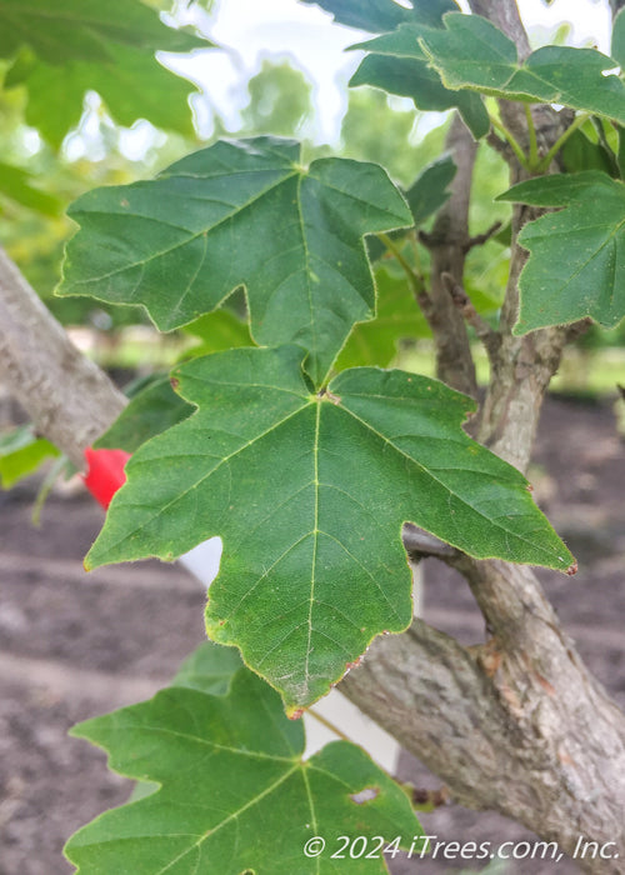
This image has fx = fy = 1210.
1. What gripper opening do I need for the small twig at (471, 314)?
0.004m
2. Can the hand, opened 0.04m, get around the green maple leaf at (314, 504)? Write 1 for yes and 0 for no.
0
3. How far away from the viewer does the red plastic tag at (105, 473) sit?
0.364m
4. What's the biggest dimension of the small twig at (471, 314)?
0.026m
